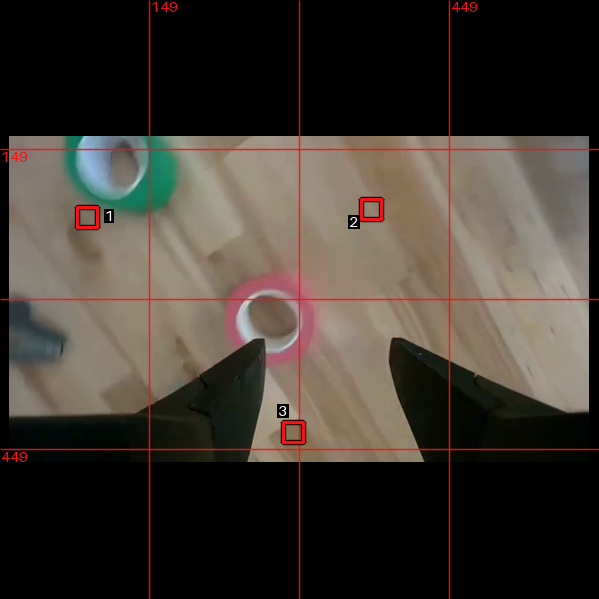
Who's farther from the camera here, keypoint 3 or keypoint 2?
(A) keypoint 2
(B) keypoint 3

B

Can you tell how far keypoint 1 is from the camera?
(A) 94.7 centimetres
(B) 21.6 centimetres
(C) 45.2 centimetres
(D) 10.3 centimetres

B

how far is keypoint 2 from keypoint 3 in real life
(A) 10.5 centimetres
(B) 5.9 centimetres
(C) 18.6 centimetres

C

